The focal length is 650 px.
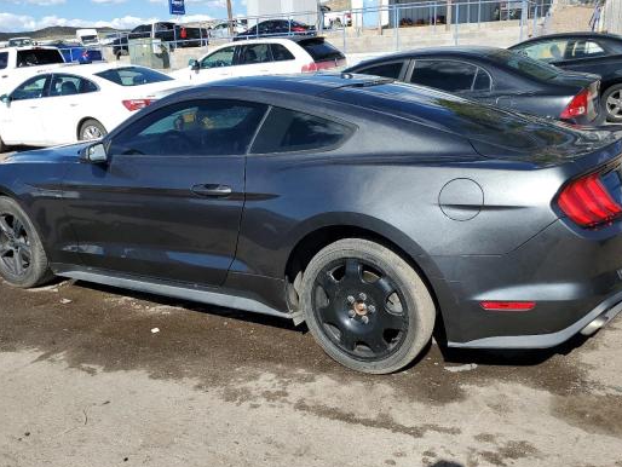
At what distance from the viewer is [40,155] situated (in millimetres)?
4780

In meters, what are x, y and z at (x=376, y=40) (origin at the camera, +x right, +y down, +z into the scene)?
(2.62, -7.66, 25.86)

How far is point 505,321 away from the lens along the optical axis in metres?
3.05

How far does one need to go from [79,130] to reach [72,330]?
7.30 metres

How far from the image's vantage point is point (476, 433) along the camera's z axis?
9.58 feet

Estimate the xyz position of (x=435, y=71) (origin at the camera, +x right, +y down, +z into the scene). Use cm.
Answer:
(144, -188, 758)

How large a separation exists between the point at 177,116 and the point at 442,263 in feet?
6.51

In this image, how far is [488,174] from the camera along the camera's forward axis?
118 inches

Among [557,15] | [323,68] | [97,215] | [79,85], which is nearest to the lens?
[97,215]

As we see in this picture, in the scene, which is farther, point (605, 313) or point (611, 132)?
point (611, 132)

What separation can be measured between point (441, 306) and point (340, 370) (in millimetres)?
747

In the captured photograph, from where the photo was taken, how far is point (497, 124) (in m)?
3.53

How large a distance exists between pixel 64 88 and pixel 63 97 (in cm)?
21

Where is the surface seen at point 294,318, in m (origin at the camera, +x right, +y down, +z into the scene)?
(-0.09, 0.49, 3.73)

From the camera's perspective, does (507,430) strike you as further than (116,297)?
No

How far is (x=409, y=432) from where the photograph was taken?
2.95m

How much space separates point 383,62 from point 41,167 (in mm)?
4644

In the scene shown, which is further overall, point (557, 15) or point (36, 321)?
point (557, 15)

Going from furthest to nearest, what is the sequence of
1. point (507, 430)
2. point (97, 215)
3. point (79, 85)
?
point (79, 85) → point (97, 215) → point (507, 430)

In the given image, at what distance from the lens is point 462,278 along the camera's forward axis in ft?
9.97

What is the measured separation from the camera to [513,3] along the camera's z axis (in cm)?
2409

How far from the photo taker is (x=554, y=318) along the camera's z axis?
2.98 metres

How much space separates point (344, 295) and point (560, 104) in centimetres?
461
